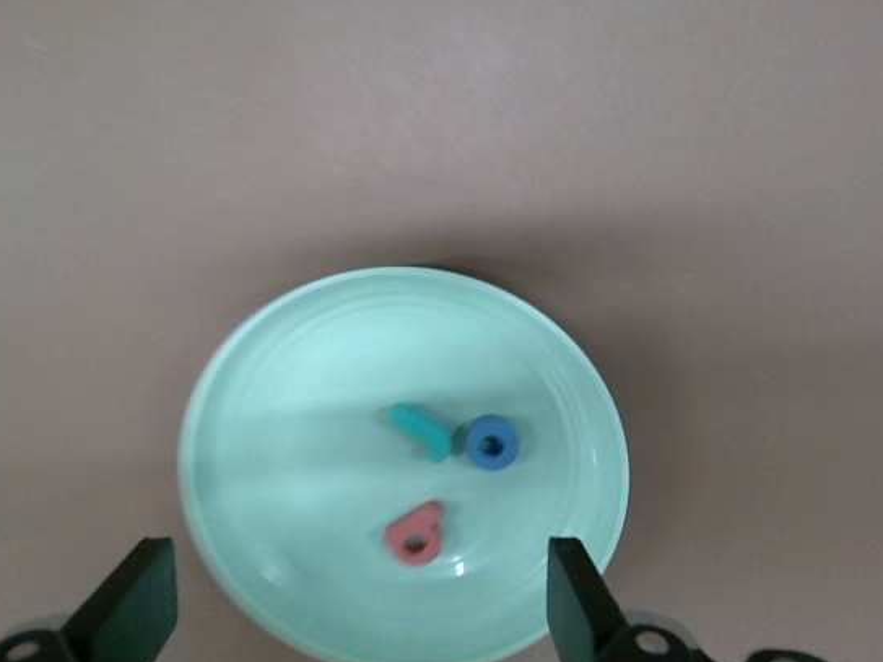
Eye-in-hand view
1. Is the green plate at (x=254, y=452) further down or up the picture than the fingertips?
In the picture, the green plate at (x=254, y=452) appears further up.
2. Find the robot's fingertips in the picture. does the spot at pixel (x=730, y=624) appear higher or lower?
In the picture, the spot at pixel (x=730, y=624) appears lower than the robot's fingertips.
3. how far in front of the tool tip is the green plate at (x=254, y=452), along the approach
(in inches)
About 5.1 inches.
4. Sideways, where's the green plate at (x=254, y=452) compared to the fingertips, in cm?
Probably 6.0 centimeters to the left.
